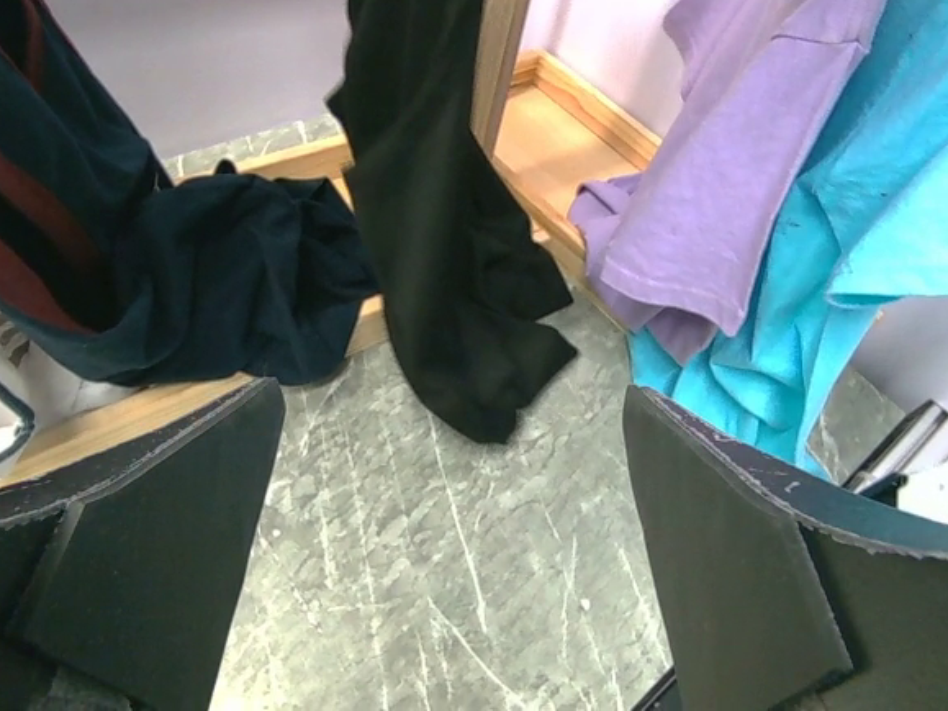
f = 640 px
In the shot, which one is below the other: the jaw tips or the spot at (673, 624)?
The spot at (673, 624).
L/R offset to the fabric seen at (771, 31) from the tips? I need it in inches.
Right: 6.4 in.
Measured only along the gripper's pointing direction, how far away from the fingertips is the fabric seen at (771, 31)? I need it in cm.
About 26.5 cm.
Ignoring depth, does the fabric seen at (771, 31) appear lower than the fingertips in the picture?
No.
